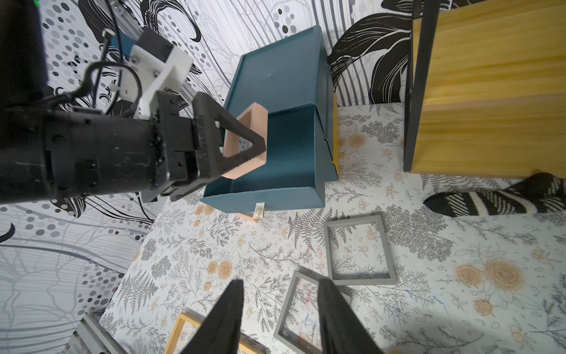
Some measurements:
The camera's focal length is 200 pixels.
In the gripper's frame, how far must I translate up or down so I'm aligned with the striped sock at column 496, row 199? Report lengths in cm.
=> down: 8.1 centimeters
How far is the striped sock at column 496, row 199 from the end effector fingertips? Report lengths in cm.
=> roughly 40.4 centimeters
